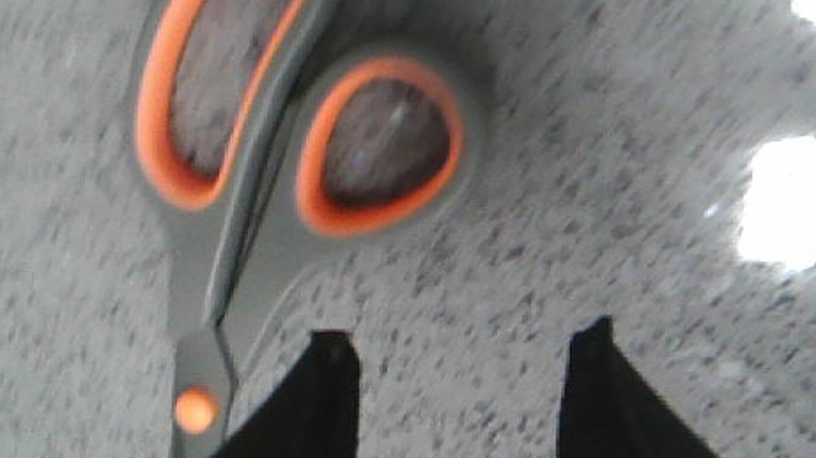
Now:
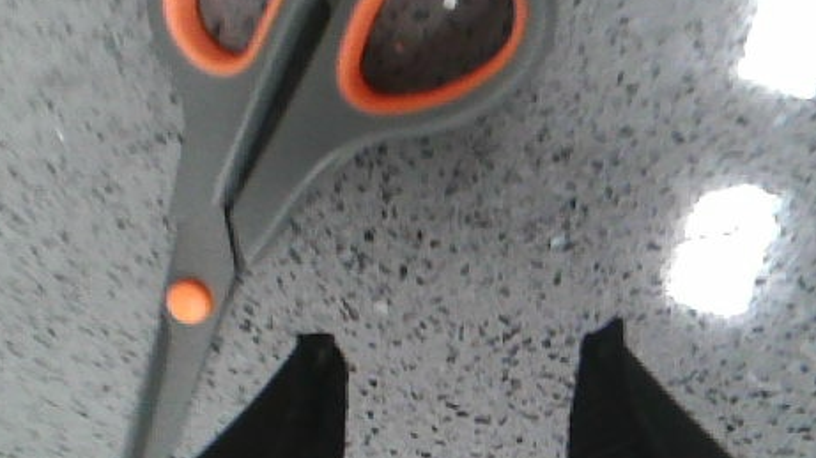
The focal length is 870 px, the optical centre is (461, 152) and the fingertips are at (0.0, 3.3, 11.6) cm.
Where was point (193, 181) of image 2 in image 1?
[184, 303]
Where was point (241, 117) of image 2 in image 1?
[217, 243]
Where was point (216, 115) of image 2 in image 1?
[195, 243]
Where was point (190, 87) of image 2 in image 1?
[171, 216]
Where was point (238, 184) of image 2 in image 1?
[223, 302]
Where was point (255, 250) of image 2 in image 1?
[246, 361]
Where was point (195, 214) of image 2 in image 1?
[189, 334]
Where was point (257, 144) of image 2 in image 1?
[236, 264]
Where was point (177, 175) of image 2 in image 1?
[170, 296]
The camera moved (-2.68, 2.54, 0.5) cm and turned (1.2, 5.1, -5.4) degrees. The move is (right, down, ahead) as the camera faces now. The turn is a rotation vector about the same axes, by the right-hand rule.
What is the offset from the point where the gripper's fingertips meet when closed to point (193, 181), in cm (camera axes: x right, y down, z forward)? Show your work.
Same point in image 1: (184, 303)
Lens distortion: small
Corrected for the turn = (184, 303) rotated by (-1.2, -5.1, 5.4) degrees = (80, 296)
Parallax in y = 296 - 181 = 115 px
Pixels from centre = 296 - 152 = 144 px
Depth = (focal length × move down - pixels from centre × move ahead) / parallax = (870 × 2.54 - 144 × 0.5) / 115 = (2209.8 - 72) / 115 = 2137.8 / 115 = 18.6 cm
Right of the camera = (x - centre x) × depth / focal length = (193 - 461) × 18.6 / 870 = -5.7 cm
Down from the camera = (y - centre y) × depth / focal length = (181 - 152) × 18.6 / 870 = 0.6 cm
Offset = (right, down, depth) - fingertips = (-5.7, 0.6, 18.6) - (0.0, 3.3, 11.6) = (-5.7, -2.7, 7.0) cm
Would the fingertips close on that exact spot? no
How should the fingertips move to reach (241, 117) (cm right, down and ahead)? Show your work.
Same point in image 1: (217, 243)
Lens distortion: small
Corrected for the turn = (217, 243) rotated by (-1.2, -5.1, 5.4) degrees = (122, 237)
Parallax in y = 237 - 117 = 120 px
Pixels from centre = 237 - 152 = 85 px
Depth = (focal length × move down - pixels from centre × move ahead) / parallax = (870 × 2.54 - 85 × 0.5) / 120 = (2209.8 - 42.5) / 120 = 2167.3 / 120 = 18.1 cm
Right of the camera = (x - centre x) × depth / focal length = (241 - 461) × 18.1 / 870 = -4.6 cm
Down from the camera = (y - centre y) × depth / focal length = (117 - 152) × 18.1 / 870 = -0.7 cm
Offset = (right, down, depth) - fingertips = (-4.6, -0.7, 18.1) - (0.0, 3.3, 11.6) = (-4.6, -4.0, 6.5) cm
Would the fingertips close on that exact spot? no
